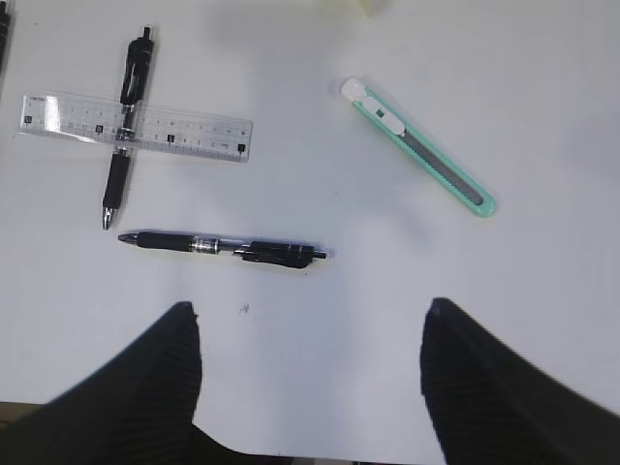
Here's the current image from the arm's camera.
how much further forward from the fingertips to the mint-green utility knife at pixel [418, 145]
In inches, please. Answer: 7.9
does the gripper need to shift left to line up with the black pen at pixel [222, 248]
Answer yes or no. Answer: Yes
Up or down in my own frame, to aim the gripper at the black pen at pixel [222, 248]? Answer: down
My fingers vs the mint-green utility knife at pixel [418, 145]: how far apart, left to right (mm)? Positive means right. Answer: 77
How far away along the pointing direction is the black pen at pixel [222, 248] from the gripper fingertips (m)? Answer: 0.189
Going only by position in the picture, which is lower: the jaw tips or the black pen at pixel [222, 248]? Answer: The jaw tips
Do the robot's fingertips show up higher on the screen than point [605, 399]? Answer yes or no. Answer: Yes
